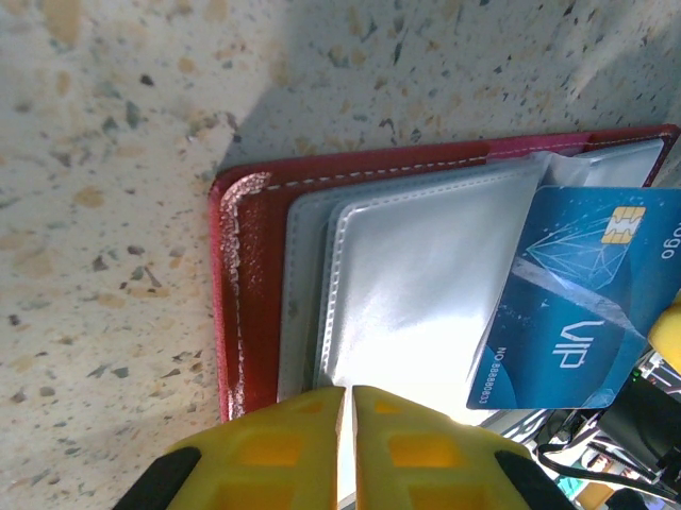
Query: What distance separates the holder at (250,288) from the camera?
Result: 6.7 cm
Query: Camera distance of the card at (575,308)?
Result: 12.0 cm
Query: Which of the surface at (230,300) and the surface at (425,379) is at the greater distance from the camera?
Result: the surface at (425,379)
